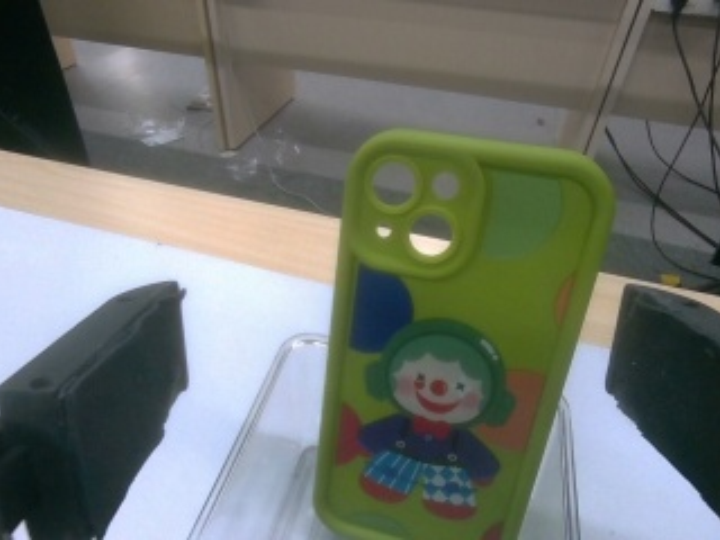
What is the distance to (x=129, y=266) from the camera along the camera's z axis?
317 mm

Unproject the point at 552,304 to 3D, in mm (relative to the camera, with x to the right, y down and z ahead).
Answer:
(57, 10, 147)

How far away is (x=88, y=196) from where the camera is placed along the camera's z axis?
410 millimetres

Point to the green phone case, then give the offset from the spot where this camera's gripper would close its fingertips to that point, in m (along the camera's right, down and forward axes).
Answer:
[460, 338], offset (0.025, 0.013, 0.044)

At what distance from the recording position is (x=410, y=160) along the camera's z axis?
0.462 feet

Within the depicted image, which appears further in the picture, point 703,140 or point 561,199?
point 703,140

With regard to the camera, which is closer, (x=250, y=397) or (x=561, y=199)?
(x=561, y=199)

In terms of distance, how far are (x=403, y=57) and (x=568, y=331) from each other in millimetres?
1488

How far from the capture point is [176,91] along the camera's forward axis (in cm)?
221.2

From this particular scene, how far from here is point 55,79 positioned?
122.2 cm

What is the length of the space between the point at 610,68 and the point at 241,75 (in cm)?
117.3

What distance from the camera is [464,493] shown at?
0.17 metres

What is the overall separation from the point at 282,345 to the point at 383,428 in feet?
0.37

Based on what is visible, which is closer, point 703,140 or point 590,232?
point 590,232

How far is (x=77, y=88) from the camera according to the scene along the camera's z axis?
2.19 metres

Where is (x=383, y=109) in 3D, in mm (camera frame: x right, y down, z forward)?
(105, -713, 2171)

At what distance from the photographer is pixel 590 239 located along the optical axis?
137 millimetres

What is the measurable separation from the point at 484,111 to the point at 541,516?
2214mm
